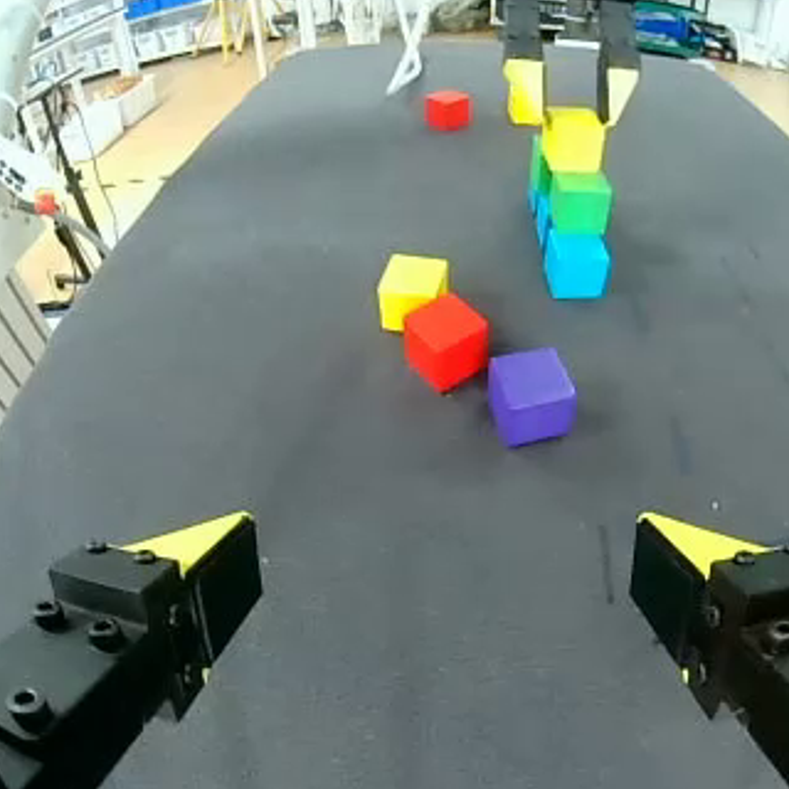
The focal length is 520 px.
Before I do anything, I need to know how wide the purple cube at 528,383 is. Use a full sentence.
=> The purple cube at 528,383 has a width of 3.6 cm.
The blue cube at 578,260 is how far from the camera? Use a full sentence.
=> The image puts the blue cube at 578,260 at a depth of 28.6 cm.
Edge to edge, how wide is the blue cube at 578,260? Use a full sentence.
=> The width of the blue cube at 578,260 is 3.7 cm.
